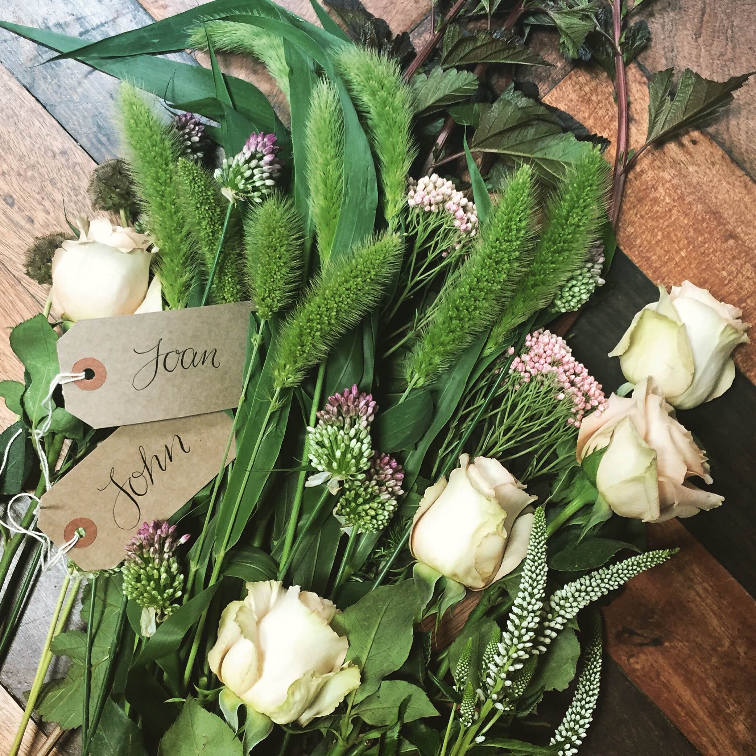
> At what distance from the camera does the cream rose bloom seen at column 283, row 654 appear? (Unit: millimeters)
Close to 392 mm.
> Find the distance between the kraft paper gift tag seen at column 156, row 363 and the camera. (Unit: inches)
Maybe 16.7 in.
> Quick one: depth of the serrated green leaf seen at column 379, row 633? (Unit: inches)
Depth: 16.3 in.
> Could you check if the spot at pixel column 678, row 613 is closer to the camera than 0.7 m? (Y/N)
Y
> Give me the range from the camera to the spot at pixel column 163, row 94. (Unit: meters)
I'd say 0.471 m.
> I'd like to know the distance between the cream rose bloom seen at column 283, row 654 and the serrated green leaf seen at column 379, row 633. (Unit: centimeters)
Roughly 4.7 cm.
